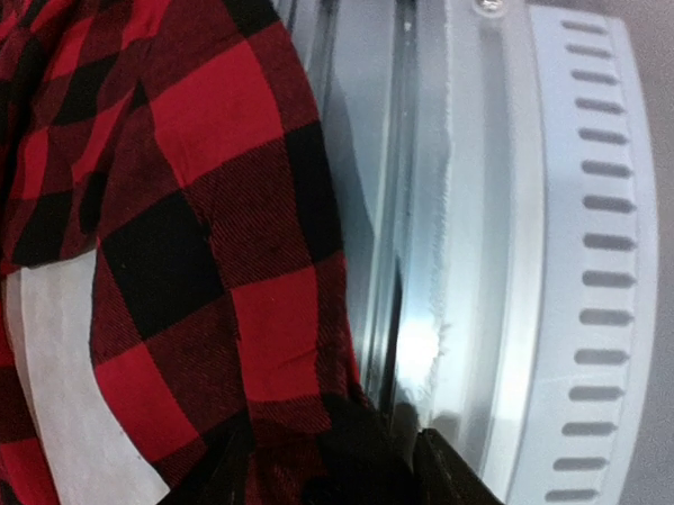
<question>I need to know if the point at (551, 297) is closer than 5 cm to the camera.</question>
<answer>no</answer>
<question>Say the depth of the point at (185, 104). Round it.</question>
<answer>around 11 cm</answer>
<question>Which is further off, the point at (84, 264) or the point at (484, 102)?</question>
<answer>the point at (84, 264)</answer>
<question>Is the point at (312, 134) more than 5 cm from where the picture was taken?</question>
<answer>yes</answer>
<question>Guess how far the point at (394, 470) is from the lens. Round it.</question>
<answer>around 8 cm</answer>
